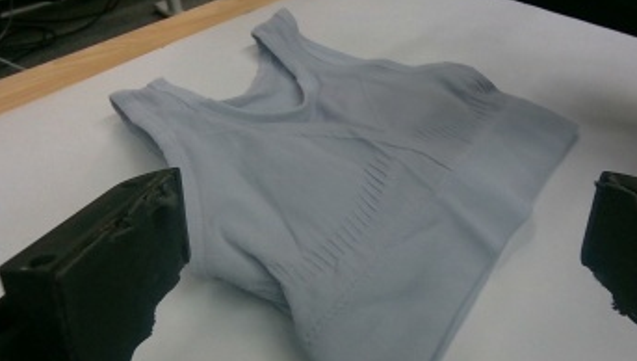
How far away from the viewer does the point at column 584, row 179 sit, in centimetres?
30.7 centimetres.

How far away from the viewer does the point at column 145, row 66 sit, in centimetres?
42.4 centimetres.

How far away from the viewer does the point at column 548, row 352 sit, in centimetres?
21.7 centimetres.

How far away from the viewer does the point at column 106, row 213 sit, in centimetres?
7.0 centimetres.

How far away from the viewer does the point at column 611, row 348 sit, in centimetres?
21.7 centimetres.

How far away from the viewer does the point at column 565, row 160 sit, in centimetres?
32.1 centimetres.

